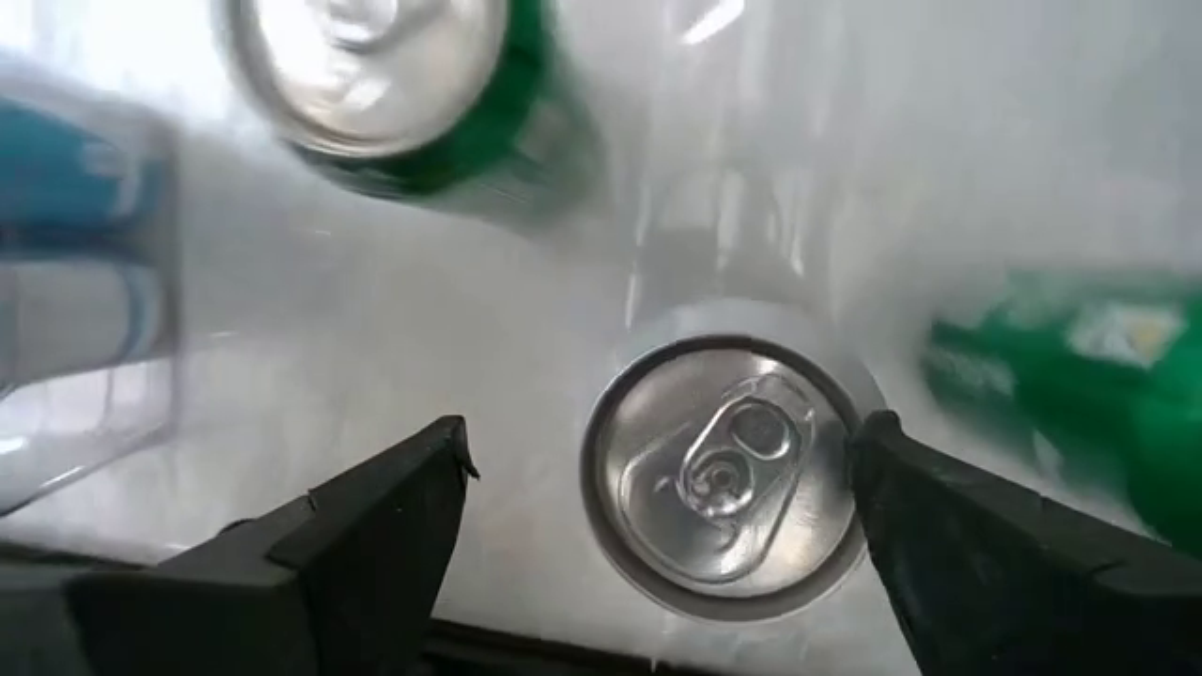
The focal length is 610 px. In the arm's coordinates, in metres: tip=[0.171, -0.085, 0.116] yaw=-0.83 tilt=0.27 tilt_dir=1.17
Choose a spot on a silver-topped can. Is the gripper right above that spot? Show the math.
Silver-topped can: pixel (724, 470)
Spot straight below the gripper: (662, 443)
Error right in the picture ≈ 0.012 m
Error up in the picture ≈ -0.005 m
Picture right, in the arm's axes = (cos(yaw), sin(yaw)) = (cos(-0.83), sin(-0.83)) = (0.675, -0.738)
Picture up, in the arm's axes = (-sin(yaw), cos(yaw)) = (0.738, 0.675)
Move = error right × picture right + error up × picture up = 0.012 × (0.675, -0.738) + (-0.005) × (0.738, 0.675) = (0.004, -0.012) m
Goal = tip + move = (0.171, -0.085) + (0.004, -0.012) = (0.175, -0.097) m
Length of the move = √(0.004² + (-0.012)²) = 0.013 m
Lined up (within 0.02 m)? 0.013 < 0.02, so yes
